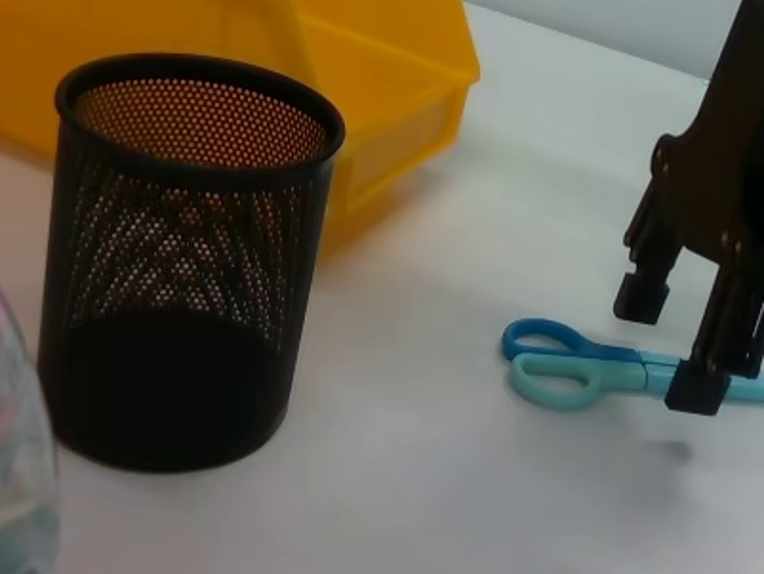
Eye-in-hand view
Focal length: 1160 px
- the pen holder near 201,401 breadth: 7.4 cm
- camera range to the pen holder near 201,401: 34.7 cm
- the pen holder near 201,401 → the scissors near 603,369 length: 16.3 cm
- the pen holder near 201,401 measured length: 12.8 cm
